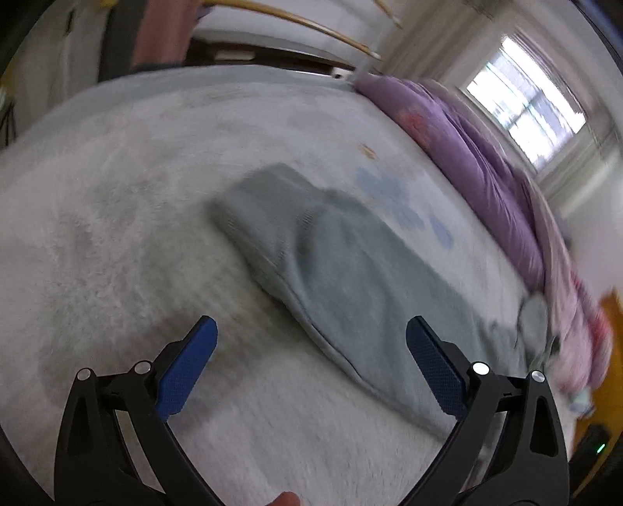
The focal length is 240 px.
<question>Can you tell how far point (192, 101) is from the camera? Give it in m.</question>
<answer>0.196 meters</answer>
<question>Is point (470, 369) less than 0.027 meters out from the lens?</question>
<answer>no</answer>
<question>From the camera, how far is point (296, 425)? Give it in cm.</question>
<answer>11.6 centimeters</answer>
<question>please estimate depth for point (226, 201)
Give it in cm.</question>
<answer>15.2 centimeters</answer>
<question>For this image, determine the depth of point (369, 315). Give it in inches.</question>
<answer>7.0 inches</answer>
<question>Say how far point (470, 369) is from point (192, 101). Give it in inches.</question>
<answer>12.0 inches</answer>
